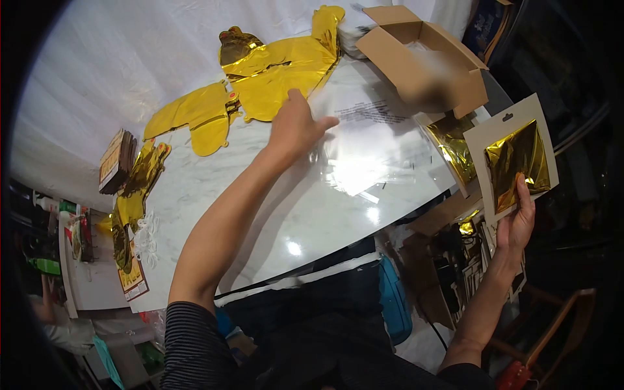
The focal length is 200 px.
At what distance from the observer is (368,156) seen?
0.350 metres

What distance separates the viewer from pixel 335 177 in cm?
34.5

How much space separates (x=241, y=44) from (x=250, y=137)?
0.334 m

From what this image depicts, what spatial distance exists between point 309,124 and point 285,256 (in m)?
0.220

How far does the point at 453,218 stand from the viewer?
577mm

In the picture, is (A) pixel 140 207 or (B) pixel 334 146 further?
(A) pixel 140 207

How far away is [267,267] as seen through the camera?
0.327 metres

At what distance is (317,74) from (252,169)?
30.7 cm

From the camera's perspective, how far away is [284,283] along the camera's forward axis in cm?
47.3

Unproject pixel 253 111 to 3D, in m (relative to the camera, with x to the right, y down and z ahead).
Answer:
(-0.138, -0.172, 0.412)

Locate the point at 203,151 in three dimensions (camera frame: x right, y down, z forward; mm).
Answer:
(-259, -84, 408)

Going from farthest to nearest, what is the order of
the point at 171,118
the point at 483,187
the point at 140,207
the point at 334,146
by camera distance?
the point at 171,118
the point at 140,207
the point at 334,146
the point at 483,187

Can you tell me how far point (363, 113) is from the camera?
0.376 meters

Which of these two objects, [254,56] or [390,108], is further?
[254,56]

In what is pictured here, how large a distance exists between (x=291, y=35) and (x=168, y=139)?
0.488 m

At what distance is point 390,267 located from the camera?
0.570 metres

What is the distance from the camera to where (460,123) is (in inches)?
13.25

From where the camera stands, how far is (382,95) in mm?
381

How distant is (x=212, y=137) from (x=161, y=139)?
0.774 feet

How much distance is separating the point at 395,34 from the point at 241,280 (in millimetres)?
797

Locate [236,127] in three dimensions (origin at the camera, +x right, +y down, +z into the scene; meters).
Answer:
(-0.181, -0.140, 0.418)

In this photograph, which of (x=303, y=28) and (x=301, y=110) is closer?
(x=301, y=110)

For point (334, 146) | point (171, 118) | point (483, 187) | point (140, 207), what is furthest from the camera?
point (171, 118)
